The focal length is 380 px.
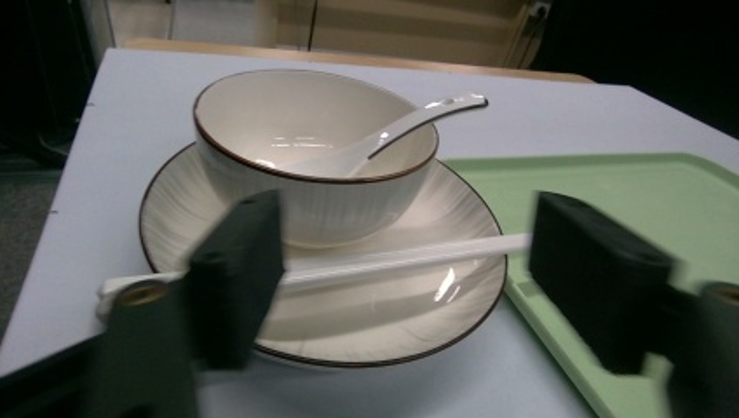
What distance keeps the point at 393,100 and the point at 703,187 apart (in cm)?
36.9

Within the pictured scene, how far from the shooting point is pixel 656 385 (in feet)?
0.62

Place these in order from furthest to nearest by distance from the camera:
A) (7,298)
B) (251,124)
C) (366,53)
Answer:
(366,53) → (7,298) → (251,124)

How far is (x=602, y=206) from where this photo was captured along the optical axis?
31.3 cm

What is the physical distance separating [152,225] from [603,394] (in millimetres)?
226

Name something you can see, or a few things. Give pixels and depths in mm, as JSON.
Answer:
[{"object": "tray", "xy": [647, 195], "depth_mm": 345}, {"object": "bowl", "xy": [316, 157], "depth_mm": 218}, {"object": "chopsticks", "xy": [410, 260], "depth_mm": 174}]

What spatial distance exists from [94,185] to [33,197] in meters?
1.09

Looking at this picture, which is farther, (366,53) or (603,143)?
(366,53)

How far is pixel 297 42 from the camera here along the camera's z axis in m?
1.50

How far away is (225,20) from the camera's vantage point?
7.377ft

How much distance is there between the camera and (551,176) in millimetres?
333

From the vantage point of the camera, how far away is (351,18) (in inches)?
59.87

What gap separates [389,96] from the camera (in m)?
0.22

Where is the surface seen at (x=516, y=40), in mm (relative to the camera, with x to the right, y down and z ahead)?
(697, -799, 1784)

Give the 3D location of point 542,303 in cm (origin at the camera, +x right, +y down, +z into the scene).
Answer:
(10.0, 5.5, 21.7)

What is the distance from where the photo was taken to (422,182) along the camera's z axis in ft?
0.58

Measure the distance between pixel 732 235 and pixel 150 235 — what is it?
0.43 meters

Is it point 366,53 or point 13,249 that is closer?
point 13,249
